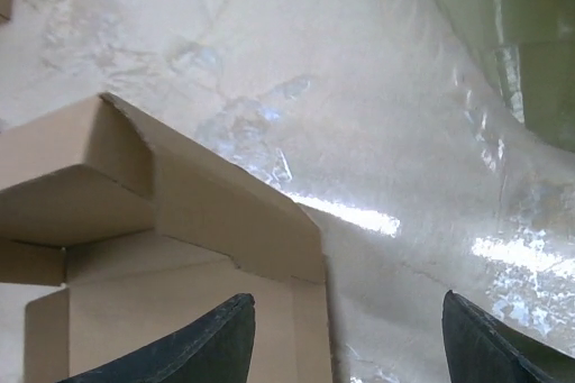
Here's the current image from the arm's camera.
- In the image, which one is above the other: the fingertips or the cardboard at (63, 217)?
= the cardboard at (63, 217)
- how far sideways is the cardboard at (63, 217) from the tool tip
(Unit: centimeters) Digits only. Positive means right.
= -14.5
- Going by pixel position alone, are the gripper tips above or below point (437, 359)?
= above
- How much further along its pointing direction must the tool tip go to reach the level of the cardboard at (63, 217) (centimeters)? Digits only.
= 7.3
